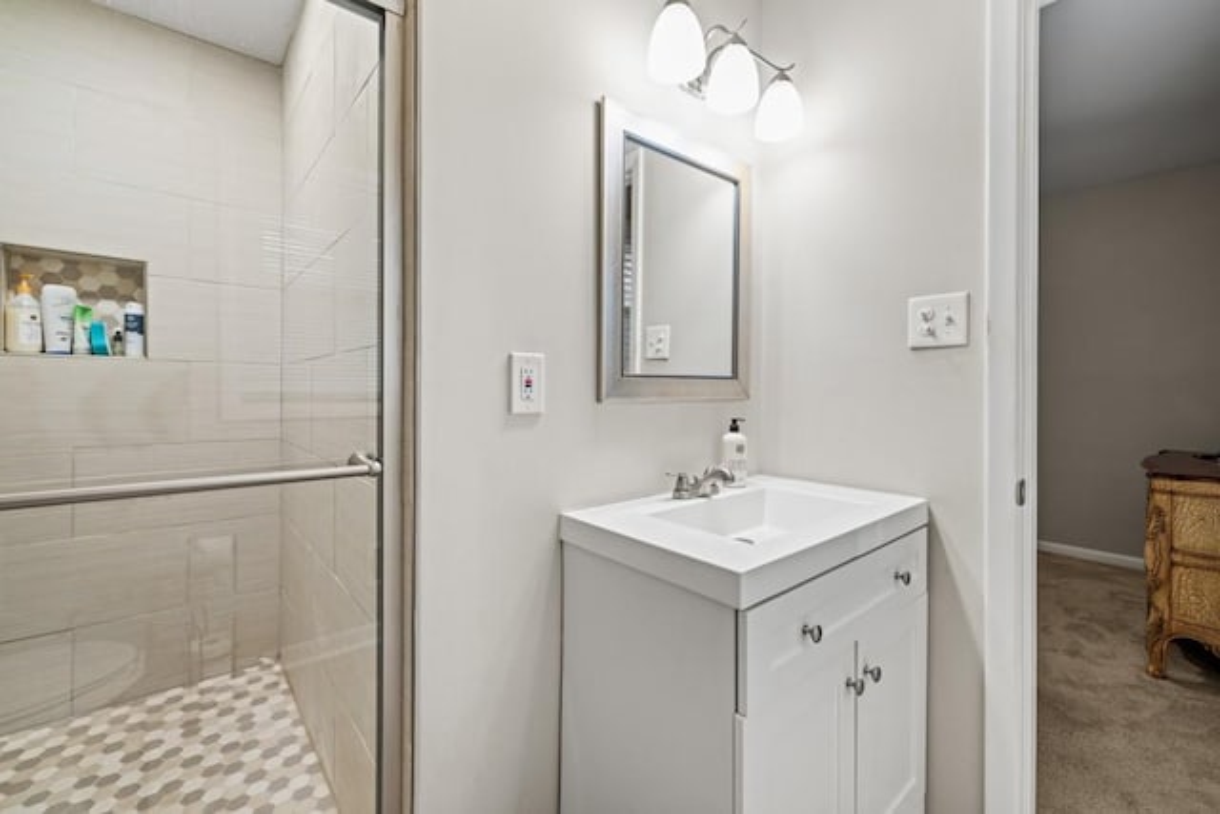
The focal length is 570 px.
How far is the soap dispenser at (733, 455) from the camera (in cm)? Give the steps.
Edge pixels: (733, 417), (733, 485)
Physical size ≈ 18.5 cm
Size in pixels = 485 − 417 = 68 px
Depth = focal length × physical size / size in pixels = 570 × 18.5 / 68 = 155.1 cm
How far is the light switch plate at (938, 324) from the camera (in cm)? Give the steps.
Edge pixels: (906, 320), (969, 320)
Physical size ≈ 14.8 cm
Size in pixels = 969 − 906 = 63 px
Depth = focal length × physical size / size in pixels = 570 × 14.8 / 63 = 133.9 cm
